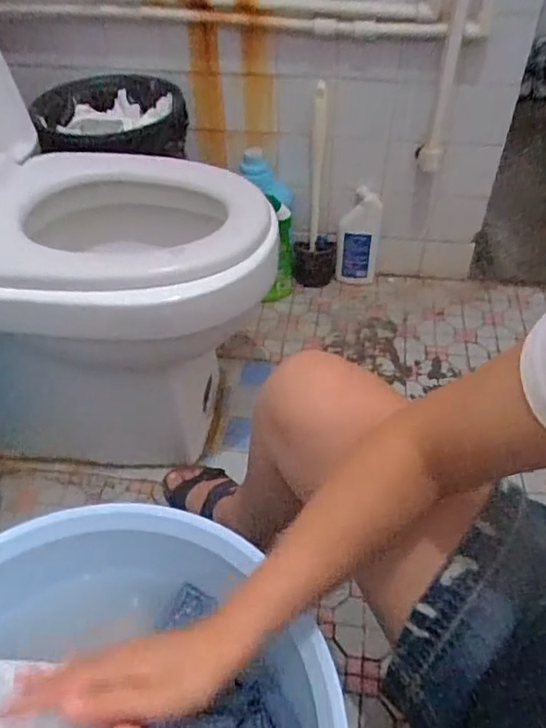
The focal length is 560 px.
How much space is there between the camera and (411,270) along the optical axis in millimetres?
1333

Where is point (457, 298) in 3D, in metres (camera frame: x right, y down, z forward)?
(0.425, -0.152, 1.299)

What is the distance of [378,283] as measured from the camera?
51.84 inches

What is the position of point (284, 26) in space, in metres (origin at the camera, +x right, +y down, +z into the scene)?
(0.019, -0.591, 0.987)

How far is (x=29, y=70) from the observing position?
1.140 metres

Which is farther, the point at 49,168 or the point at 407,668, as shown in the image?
the point at 49,168

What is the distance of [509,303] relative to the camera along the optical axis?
1.297 metres

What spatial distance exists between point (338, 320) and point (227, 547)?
2.553ft

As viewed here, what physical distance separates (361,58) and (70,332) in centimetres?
74.3

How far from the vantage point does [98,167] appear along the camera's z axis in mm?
841

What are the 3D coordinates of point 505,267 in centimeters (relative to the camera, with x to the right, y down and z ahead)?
(55.9, -23.3, 136.1)

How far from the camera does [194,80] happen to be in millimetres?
1098

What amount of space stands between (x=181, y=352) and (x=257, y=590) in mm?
419

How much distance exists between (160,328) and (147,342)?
0.115 ft

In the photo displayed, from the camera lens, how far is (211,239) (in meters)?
0.698

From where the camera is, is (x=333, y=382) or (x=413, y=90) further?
(x=413, y=90)

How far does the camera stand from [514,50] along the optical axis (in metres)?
1.027

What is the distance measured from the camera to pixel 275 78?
3.508 feet

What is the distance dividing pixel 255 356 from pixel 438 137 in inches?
22.31

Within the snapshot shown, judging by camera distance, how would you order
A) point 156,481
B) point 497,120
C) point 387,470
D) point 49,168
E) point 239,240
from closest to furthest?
1. point 387,470
2. point 239,240
3. point 49,168
4. point 156,481
5. point 497,120

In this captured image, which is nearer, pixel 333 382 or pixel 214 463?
pixel 333 382

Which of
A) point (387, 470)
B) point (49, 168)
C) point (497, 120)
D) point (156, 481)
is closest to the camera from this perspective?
point (387, 470)

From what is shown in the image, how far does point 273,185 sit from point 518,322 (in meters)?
0.613
